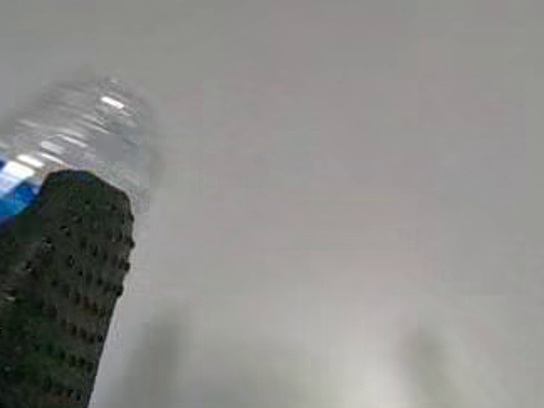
Q: For this photo, is the point at (108, 287) or the point at (348, 397) closer to the camera?
A: point at (108, 287)
Q: Along the viewing direction, how far away is the point at (202, 368) in cm?
A: 19.3
Q: The point at (403, 329) vs the point at (4, 256), which is nearer the lens?
A: point at (4, 256)
